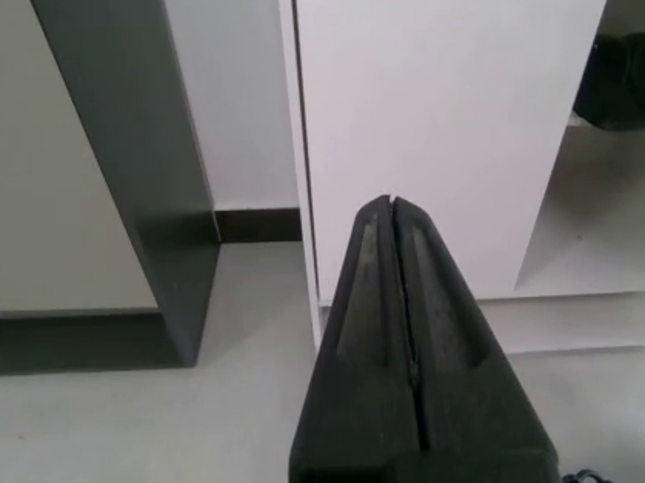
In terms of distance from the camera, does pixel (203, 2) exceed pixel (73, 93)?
Yep.
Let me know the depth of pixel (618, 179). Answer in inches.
30.3 in.
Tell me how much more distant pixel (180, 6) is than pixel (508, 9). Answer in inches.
10.7 in, approximately.
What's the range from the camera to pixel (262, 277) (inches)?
33.7 in.
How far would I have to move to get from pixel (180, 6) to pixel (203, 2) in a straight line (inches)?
1.2 in
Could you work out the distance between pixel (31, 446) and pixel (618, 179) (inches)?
About 36.4 in apart.
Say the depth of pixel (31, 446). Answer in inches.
Looks like 26.6 in.
